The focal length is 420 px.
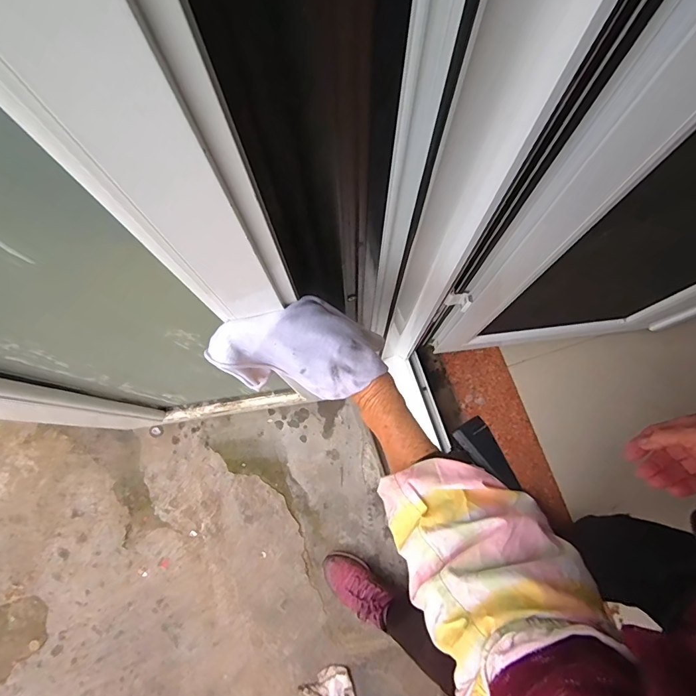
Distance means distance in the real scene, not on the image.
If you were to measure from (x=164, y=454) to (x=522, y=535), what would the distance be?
99.2 centimetres

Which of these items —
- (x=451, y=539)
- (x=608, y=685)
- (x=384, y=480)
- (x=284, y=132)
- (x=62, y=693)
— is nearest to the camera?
(x=608, y=685)

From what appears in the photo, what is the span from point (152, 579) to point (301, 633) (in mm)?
404

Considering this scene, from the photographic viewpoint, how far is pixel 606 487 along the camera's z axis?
3.287 feet

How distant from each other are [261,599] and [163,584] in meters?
0.26

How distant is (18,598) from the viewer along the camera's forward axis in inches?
37.97

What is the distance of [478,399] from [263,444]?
0.55 metres

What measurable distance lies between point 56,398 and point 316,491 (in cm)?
60.6

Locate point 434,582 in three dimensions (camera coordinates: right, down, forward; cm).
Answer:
(5.7, 15.7, 27.5)

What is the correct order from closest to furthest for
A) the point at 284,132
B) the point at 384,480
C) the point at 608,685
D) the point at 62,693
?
the point at 608,685, the point at 284,132, the point at 384,480, the point at 62,693

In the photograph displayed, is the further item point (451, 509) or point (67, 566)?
point (67, 566)

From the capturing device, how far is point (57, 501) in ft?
3.35

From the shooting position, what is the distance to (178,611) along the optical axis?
99.2 cm

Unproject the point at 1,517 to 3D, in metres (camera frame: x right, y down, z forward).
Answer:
(-0.895, 0.440, 1.010)

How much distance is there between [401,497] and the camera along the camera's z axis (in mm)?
320

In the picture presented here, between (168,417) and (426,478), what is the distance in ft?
2.50

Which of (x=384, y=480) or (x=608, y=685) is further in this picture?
(x=384, y=480)

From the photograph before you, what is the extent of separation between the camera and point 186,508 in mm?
1036

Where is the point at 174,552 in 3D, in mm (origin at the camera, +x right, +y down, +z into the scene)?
(-444, 525, 1021)

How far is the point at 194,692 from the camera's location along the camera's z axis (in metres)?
0.94

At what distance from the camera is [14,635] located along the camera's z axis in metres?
0.95

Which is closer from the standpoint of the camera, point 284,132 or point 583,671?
point 583,671

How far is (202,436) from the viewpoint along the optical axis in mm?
1065
